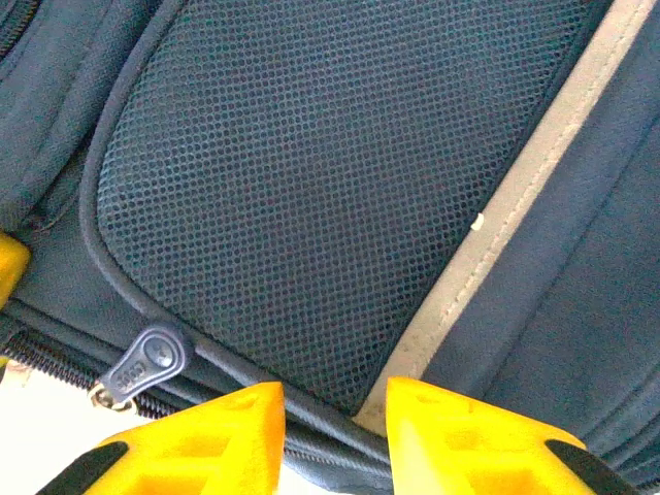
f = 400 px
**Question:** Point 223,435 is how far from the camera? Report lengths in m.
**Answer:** about 0.071 metres

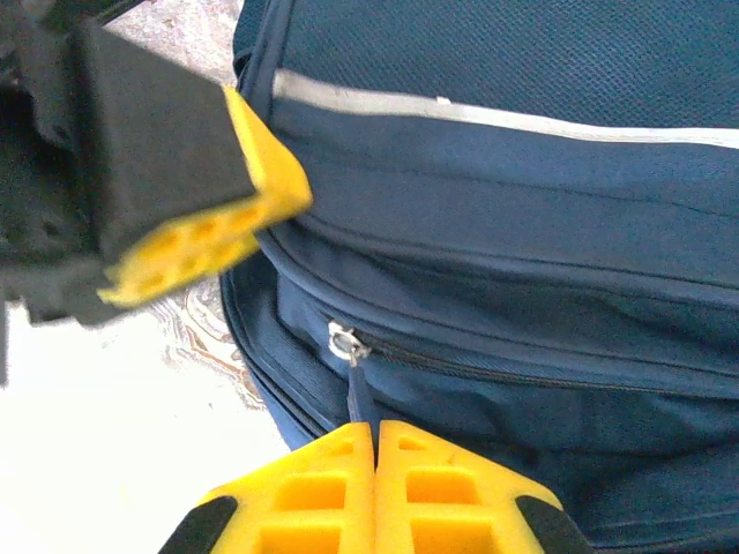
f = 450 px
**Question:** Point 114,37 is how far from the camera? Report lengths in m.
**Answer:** about 0.104 metres

